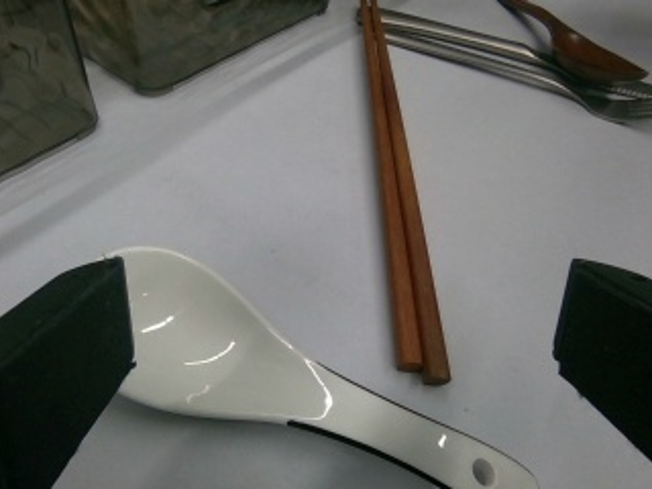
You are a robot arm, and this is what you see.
the glossy white ceramic soup spoon at (259, 361) camera depth (mm):
123
farther-by point (490, 80) vs point (121, 373) (mm):
183
camera proximity point (565, 225) vs point (604, 302):
point (604, 302)
